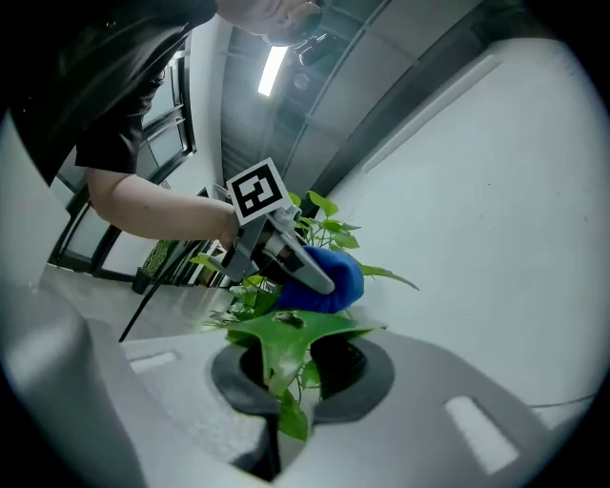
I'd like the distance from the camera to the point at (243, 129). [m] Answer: 2.104 m
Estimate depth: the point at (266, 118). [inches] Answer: 71.9 in
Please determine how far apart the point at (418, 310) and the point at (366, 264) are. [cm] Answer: 39.2 cm
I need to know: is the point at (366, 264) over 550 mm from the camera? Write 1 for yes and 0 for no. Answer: 1
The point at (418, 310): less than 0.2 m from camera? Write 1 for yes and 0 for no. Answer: 0
